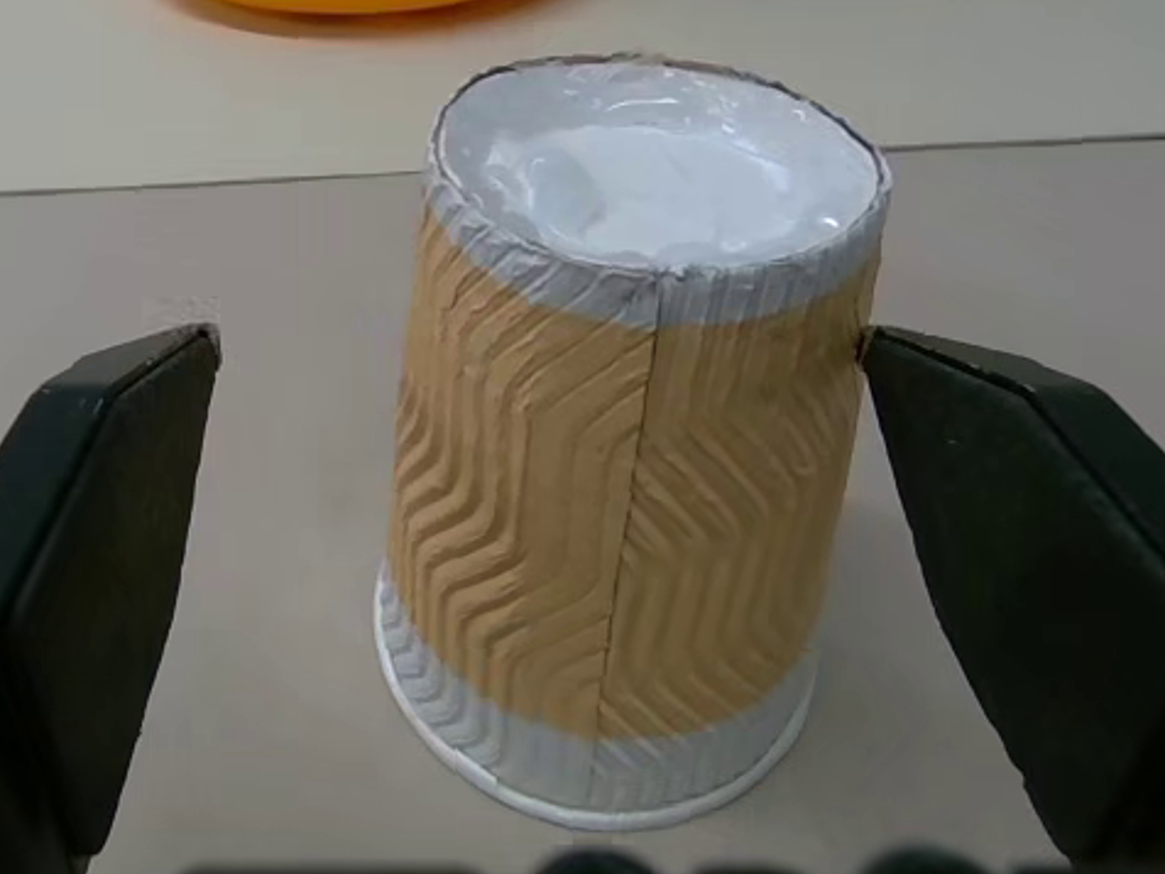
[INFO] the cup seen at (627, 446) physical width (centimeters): 5.7
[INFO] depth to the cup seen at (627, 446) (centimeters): 10.4
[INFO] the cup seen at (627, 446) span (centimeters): 10.4
